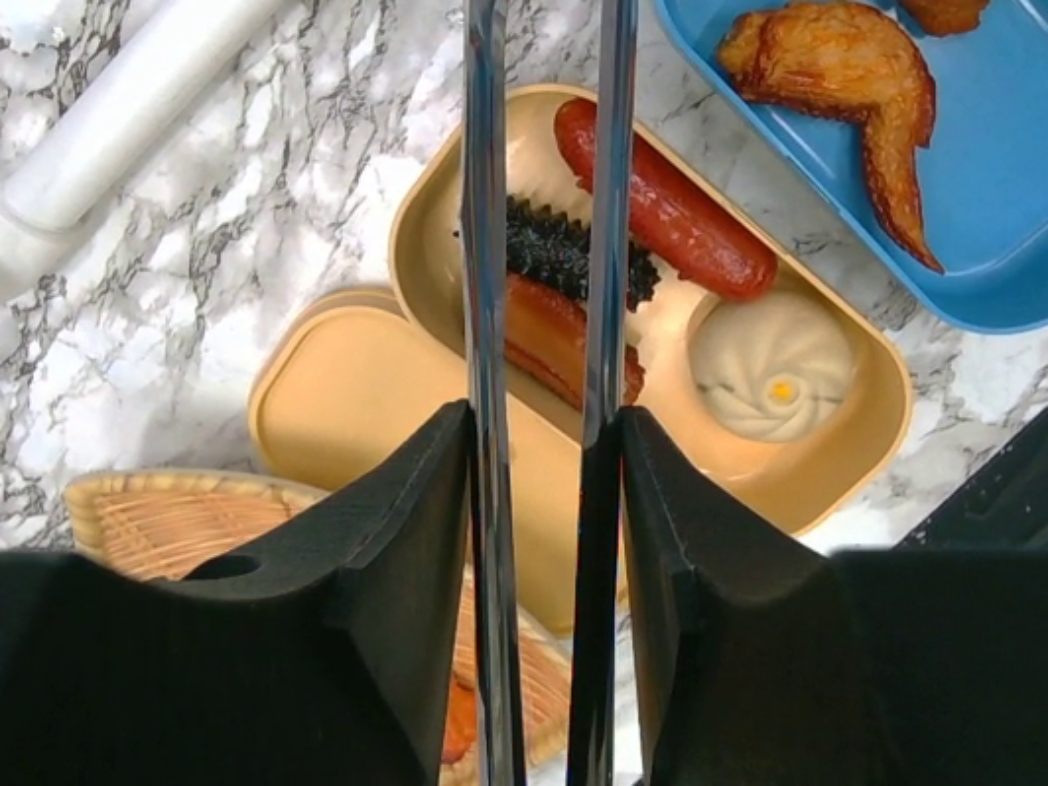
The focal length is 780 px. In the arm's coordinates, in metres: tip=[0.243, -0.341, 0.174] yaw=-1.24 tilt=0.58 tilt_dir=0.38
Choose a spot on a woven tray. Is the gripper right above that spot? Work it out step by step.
Woven tray: pixel (152, 523)
Spot straight below the gripper: (574, 270)
Offset right in the image ≈ -0.176 m
Offset up in the image ≈ -0.111 m
Image right, in the arm's axes = (cos(yaw), sin(yaw)) = (cos(-1.24), sin(-1.24)) = (0.325, -0.946)
Image up, in the arm's axes = (-sin(yaw), cos(yaw)) = (0.946, 0.325)
Move = offset right × image right + offset up × image up = -0.176 × (0.325, -0.946) + (-0.111) × (0.946, 0.325) = (-0.162, 0.130) m
New position = tip + move = (0.243, -0.341) + (-0.162, 0.130) = (0.081, -0.211) m
Distance to move = √((-0.162)² + 0.130²) = 0.208 m
Lined up (within 0.02 m)? 0.208 ≥ 0.02, so no
